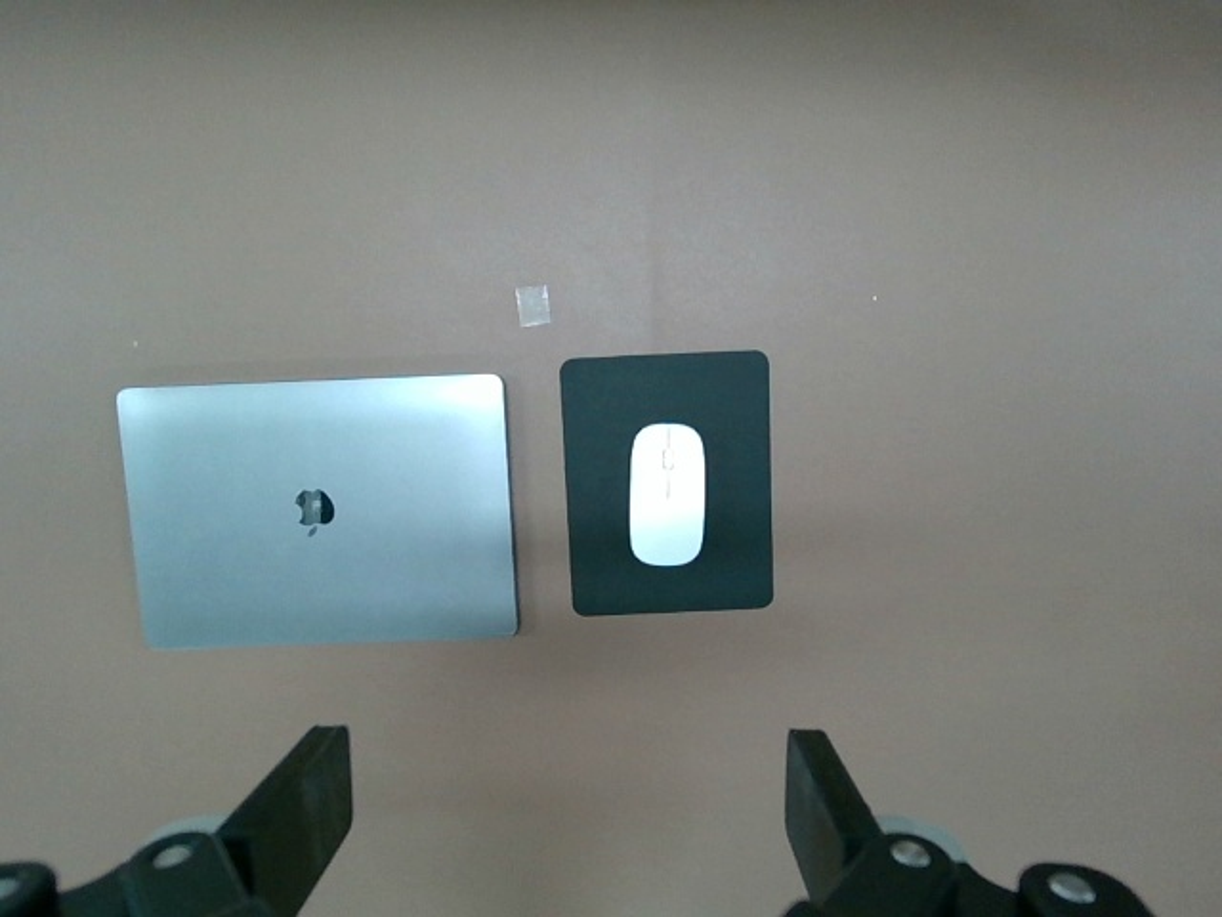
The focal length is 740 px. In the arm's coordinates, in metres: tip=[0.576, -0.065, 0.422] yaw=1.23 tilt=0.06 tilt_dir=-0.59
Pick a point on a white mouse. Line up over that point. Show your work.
White mouse: at (669, 449)
Where the gripper would land: (611, 468)
Offset right in the picture ~ 0.045 m
Offset up in the picture ~ 0.014 m
Picture right, in the arm's axes = (cos(yaw), sin(yaw)) = (cos(1.23), sin(1.23)) = (0.334, 0.942)
Picture up, in the arm's axes = (-sin(yaw), cos(yaw)) = (-0.942, 0.334)
Move = offset right * picture right + offset up * picture up = 0.045 * (0.334, 0.942) + 0.014 * (-0.942, 0.334) = (0.002, 0.047) m
Goal = tip + move = (0.576, -0.065) + (0.002, 0.047) = (0.578, -0.018) m
Length of the move = sqrt(0.002**2 + 0.047**2) = 0.047 m
Lined up before the move (within 0.02 m)? 0.047 >= 0.02, so no
